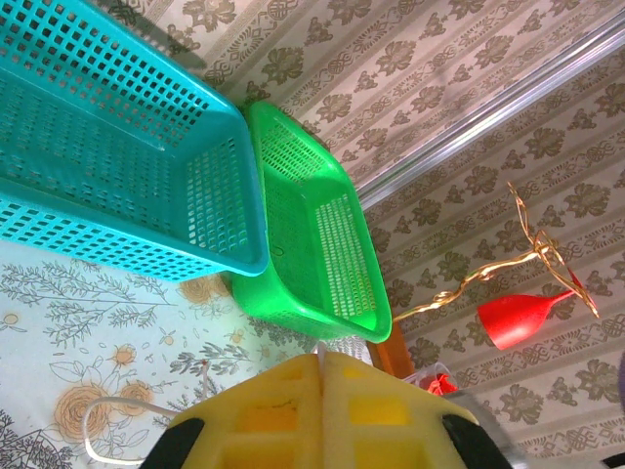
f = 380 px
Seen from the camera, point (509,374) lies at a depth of 701 mm.
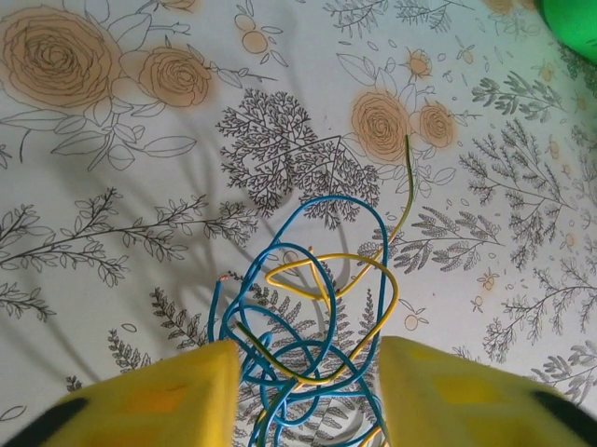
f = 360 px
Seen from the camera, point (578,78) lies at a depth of 301 mm.
